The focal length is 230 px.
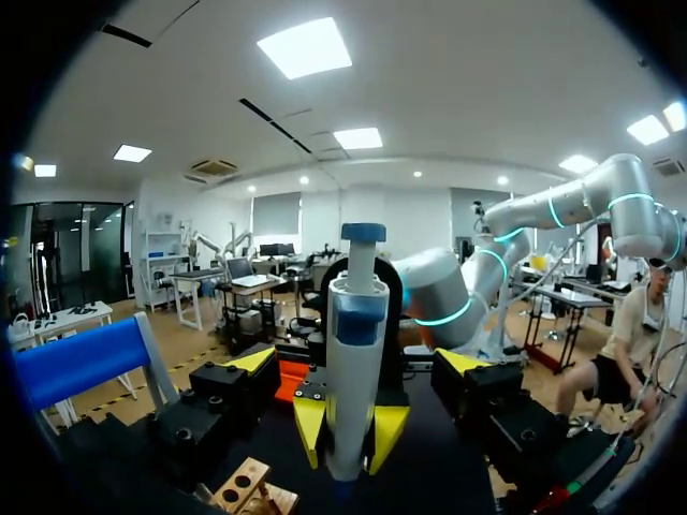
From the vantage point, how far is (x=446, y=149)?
3.006 metres

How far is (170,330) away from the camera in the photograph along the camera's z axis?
7.546 feet

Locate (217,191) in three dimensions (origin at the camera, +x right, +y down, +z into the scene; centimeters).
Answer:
(-346.0, -194.2, 475.9)

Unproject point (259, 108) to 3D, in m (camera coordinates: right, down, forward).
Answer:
(-1.026, -1.719, 1.849)

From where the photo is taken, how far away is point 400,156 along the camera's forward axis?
3.406 metres

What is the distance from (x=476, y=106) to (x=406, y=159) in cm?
173.4

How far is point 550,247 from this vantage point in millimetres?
3657

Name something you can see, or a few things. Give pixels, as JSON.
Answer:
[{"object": "pipette", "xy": [354, 355]}]

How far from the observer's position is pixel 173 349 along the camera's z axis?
1859 mm

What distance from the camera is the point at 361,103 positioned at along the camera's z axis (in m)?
1.941

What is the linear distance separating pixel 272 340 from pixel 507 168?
4465mm

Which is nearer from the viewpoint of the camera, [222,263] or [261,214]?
[222,263]

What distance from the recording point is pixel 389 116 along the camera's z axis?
220.4cm

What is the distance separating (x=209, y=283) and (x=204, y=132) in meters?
3.301

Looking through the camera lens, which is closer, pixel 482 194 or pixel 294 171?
pixel 294 171

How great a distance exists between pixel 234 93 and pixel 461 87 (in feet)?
7.001

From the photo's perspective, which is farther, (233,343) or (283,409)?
(233,343)

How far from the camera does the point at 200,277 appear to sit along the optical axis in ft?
8.301
